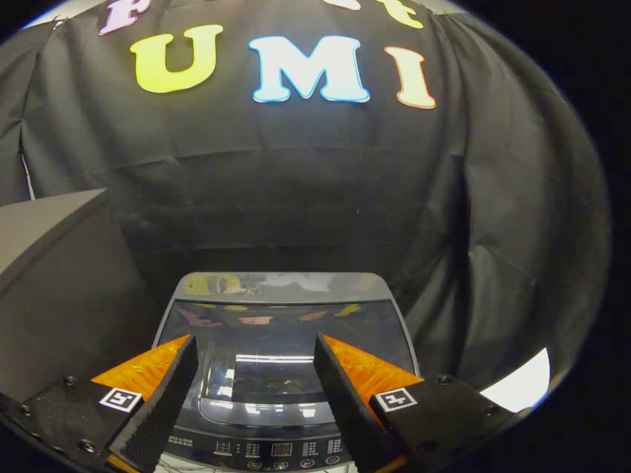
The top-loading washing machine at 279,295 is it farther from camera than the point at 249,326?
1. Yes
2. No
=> 1.
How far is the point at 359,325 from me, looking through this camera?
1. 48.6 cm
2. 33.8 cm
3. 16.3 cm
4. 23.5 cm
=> 2.
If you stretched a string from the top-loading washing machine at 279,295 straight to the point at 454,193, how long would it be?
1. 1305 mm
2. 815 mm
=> 2.
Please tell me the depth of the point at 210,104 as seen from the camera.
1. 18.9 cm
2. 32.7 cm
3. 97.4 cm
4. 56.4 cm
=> 4.
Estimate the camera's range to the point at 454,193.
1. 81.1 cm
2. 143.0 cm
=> 1.
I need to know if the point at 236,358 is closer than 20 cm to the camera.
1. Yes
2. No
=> 2.
